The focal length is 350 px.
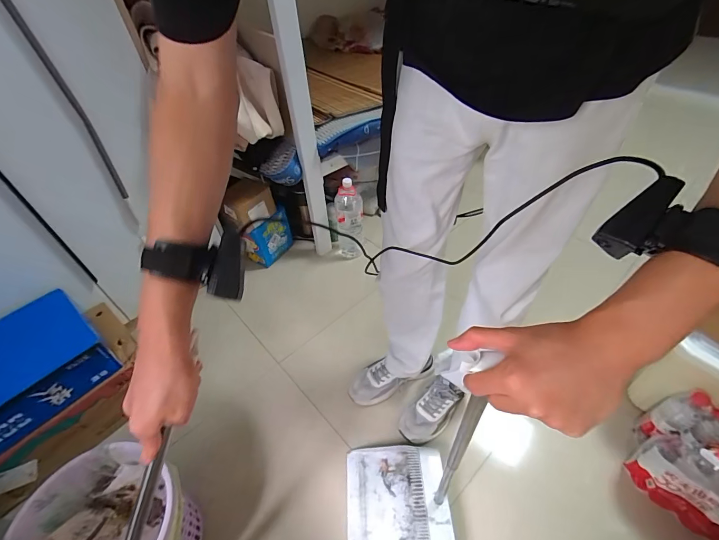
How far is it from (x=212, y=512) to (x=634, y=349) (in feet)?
3.29

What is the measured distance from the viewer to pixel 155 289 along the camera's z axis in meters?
0.33

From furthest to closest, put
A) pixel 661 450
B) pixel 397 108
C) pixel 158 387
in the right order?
pixel 661 450 → pixel 397 108 → pixel 158 387

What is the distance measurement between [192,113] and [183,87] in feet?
0.07

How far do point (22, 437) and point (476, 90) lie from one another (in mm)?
1166

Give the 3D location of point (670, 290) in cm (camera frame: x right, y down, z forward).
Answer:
(22.4, 1.5, 25.0)

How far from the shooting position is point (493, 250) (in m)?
0.58

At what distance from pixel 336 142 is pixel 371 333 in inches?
25.63

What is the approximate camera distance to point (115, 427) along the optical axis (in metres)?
0.99

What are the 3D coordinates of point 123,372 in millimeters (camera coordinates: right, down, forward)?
(-620, 268, 912)

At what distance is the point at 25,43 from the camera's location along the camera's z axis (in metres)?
0.71

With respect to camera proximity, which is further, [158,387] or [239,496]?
[239,496]

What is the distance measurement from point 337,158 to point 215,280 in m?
0.94

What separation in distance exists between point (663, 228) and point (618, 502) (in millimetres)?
902

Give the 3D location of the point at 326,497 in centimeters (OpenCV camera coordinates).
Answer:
(-8.1, 56.0, 85.6)

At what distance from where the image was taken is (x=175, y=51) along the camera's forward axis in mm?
295

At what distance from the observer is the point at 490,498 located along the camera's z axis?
0.85m

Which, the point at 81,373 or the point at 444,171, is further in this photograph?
the point at 81,373

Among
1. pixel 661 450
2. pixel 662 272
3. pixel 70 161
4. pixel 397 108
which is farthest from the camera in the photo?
pixel 70 161

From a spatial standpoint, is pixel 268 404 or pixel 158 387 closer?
pixel 158 387

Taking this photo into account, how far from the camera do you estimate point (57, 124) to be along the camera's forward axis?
0.91 metres

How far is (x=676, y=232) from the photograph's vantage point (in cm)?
26.2

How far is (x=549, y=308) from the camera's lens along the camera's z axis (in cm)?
83.3
